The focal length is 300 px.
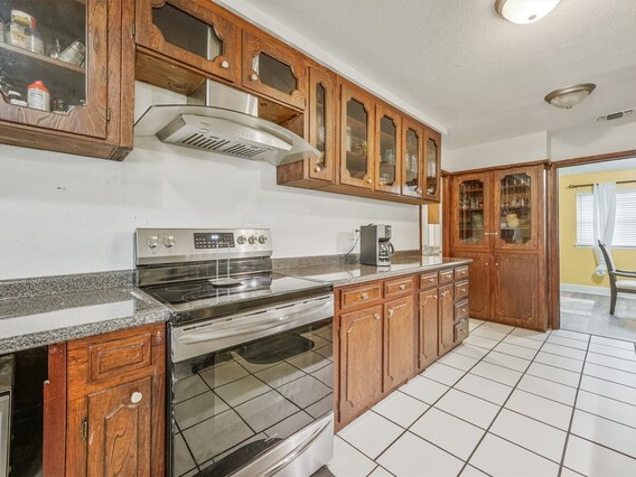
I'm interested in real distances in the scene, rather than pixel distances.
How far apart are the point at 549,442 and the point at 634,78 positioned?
2.75m

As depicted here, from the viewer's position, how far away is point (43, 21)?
3.87ft

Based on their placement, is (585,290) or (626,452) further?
(585,290)

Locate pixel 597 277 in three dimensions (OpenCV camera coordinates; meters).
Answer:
(5.24, 0.72, 5.38)

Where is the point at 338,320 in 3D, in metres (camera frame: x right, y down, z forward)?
(0.12, 0.47, 1.71)

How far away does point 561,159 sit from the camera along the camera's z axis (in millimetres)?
3502

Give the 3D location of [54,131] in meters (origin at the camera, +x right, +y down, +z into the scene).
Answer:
(-0.97, -0.39, 1.14)

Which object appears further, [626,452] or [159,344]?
[626,452]

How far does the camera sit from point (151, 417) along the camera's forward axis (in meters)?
1.04

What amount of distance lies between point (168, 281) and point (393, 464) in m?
1.48

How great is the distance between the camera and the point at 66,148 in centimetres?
134

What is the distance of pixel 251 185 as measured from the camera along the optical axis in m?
2.04

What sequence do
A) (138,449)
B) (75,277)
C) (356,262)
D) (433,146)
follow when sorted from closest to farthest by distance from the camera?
(138,449) < (75,277) < (356,262) < (433,146)

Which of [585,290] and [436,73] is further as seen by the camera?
[585,290]

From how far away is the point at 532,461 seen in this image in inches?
58.5

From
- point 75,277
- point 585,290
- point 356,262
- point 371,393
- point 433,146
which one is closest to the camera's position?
point 75,277

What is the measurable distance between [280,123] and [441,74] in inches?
51.7

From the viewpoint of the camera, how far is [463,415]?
1874 mm

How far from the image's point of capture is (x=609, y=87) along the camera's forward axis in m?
2.40

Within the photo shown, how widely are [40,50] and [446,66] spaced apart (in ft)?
7.52

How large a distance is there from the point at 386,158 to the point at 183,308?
216 centimetres

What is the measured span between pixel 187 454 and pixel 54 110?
1357mm

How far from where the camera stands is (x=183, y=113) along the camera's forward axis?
54.3 inches
